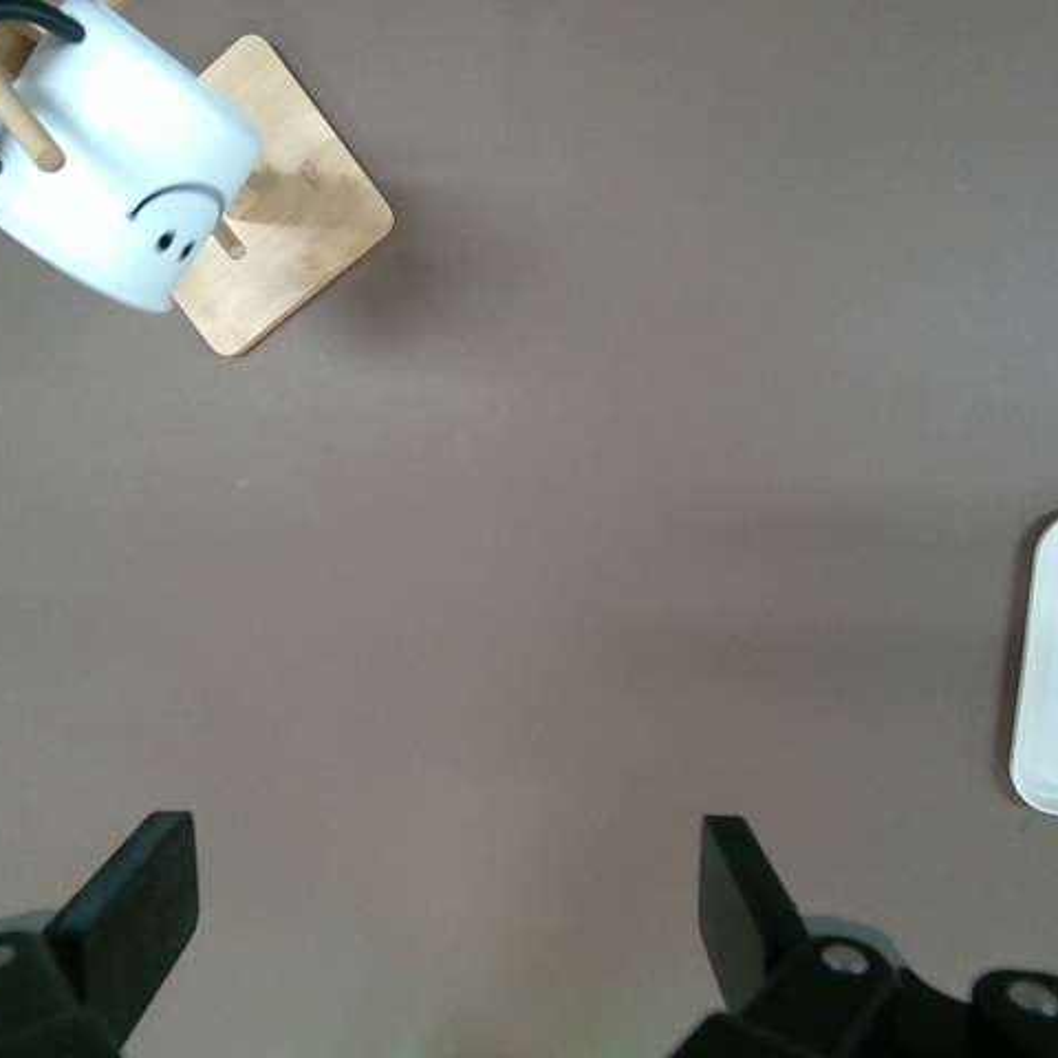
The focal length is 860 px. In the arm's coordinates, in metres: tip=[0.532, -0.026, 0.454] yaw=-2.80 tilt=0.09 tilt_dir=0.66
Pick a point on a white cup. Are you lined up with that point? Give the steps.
White cup: at (159, 153)
Spot straight below the gripper: (544, 549)
Gap right in the picture ≈ -0.132 m
Gap up in the picture ≈ 0.192 m
Picture right, in the arm's axes = (cos(yaw), sin(yaw)) = (cos(-2.80), sin(-2.80)) = (-0.942, -0.335)
Picture up, in the arm's axes = (-sin(yaw), cos(yaw)) = (0.335, -0.942)
Move = gap right × picture right + gap up × picture up = -0.132 × (-0.942, -0.335) + 0.192 × (0.335, -0.942) = (0.189, -0.137) m
New position = tip + move = (0.532, -0.026) + (0.189, -0.137) = (0.721, -0.163) m
Length of the move = √(0.189² + (-0.137)²) = 0.233 m
Lined up (within 0.02 m)? 0.233 ≥ 0.02, so no
